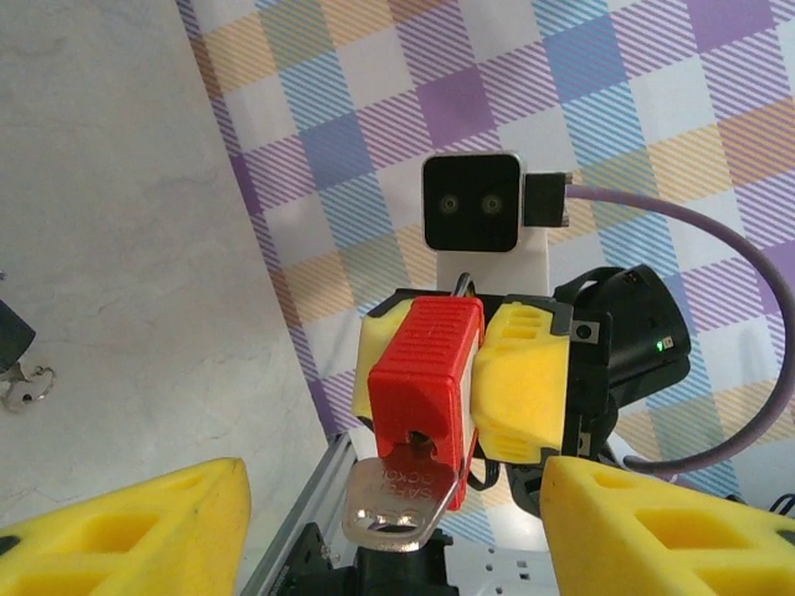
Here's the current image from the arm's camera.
[INFO] depth at the red padlock at (424, 385): 4 inches
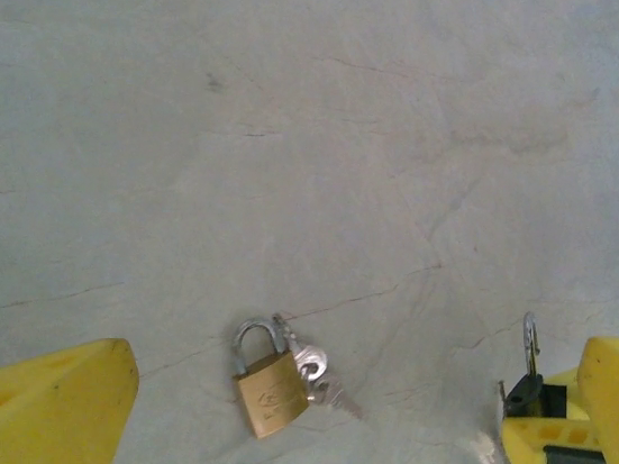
[INFO] depth at the brass padlock at (270, 391): 7 inches
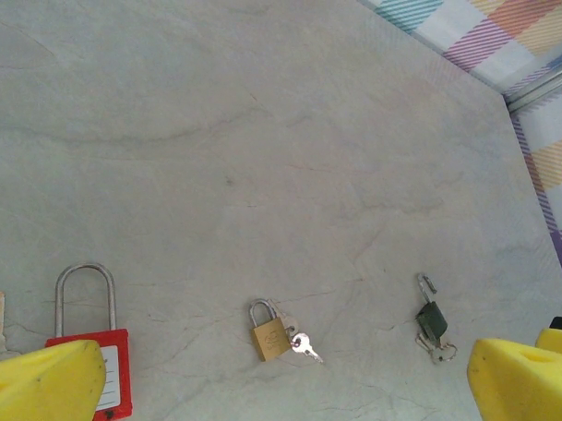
[INFO] depth at the small key at (306, 348): 11 inches
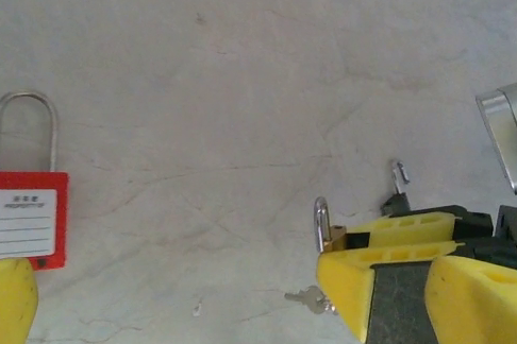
[INFO] depth at the red padlock: 7 inches
